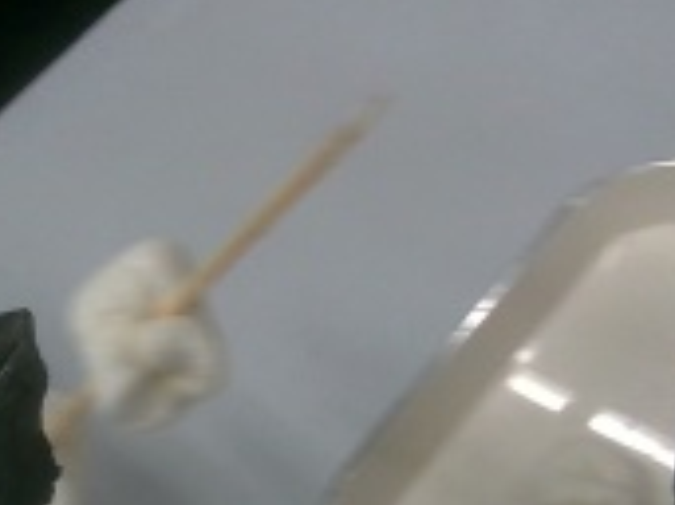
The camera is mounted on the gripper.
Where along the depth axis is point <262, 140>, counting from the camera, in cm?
~35.2 centimeters

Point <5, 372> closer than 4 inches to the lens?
Yes

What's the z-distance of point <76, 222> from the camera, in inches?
~14.3 inches

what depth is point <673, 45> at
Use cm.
~29.8 centimeters

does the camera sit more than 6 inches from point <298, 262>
Yes

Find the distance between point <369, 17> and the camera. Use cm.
~37.9 centimeters

